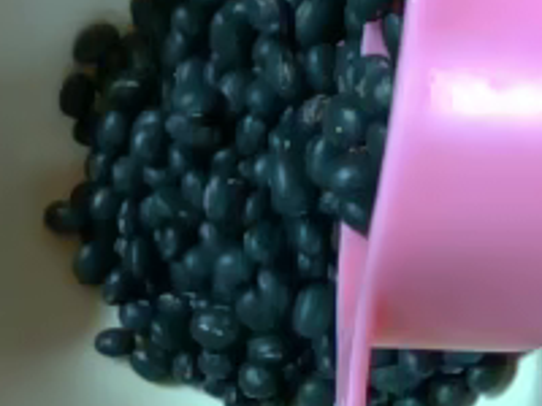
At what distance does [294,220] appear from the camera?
181mm

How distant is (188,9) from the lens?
0.20 meters

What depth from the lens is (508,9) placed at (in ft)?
0.27

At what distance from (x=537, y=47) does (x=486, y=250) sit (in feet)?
0.07

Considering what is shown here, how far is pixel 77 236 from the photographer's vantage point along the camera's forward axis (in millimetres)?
213

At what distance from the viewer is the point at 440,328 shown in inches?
3.74

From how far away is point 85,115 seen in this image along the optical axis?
0.21 meters

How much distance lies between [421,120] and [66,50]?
0.15m

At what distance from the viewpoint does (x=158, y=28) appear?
208 mm

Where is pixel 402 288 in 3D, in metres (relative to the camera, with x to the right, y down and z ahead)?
(0.014, 0.009, 0.091)

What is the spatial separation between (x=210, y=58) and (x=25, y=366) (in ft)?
0.25

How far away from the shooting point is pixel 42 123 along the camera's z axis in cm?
21.1

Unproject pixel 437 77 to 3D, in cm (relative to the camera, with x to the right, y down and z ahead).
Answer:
(1.6, -1.2, 8.3)

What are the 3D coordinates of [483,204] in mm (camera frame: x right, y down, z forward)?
(21, 0, 84)

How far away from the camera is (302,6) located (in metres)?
0.18
